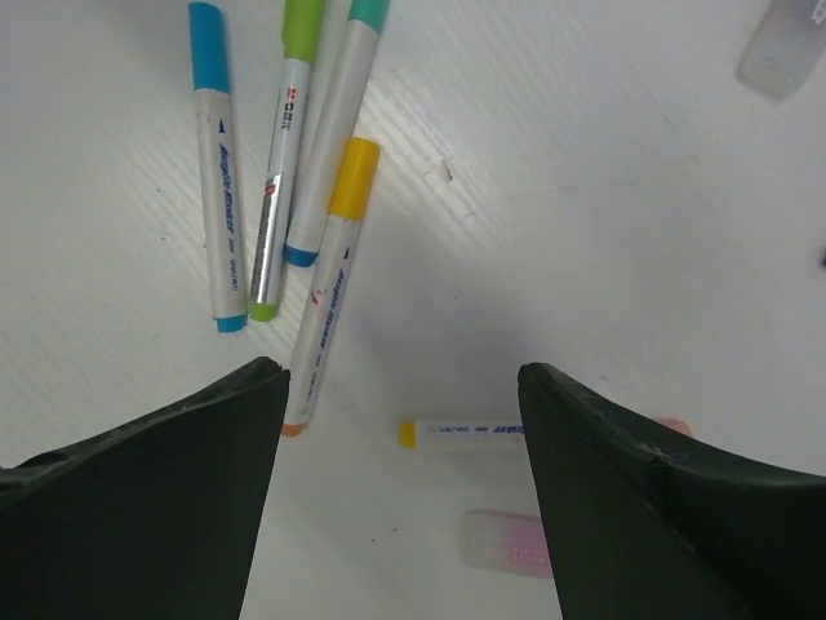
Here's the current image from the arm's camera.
1. Sanity check: how long is the thin white pen barrel near 216,147 really? Tell me briefly.
About 8.6 centimetres, I think.
2. Width of the yellow pen cap near 349,203 please. Answer in a sentence.
My estimate is 1.2 centimetres.
3. Before I do anything, I need to know how wide the thin white pen barrel near 216,147 is. Answer in a sentence.
That'd be about 1.3 centimetres.
4. Let me know the length of the yellow pen cap near 349,203. Answer in a sentence.
My estimate is 3.1 centimetres.
5. Any idea how far the thin white pen barrel near 216,147 is from the yellow pen cap near 349,203? Tell me briefly.
Somewhere around 5.4 centimetres.
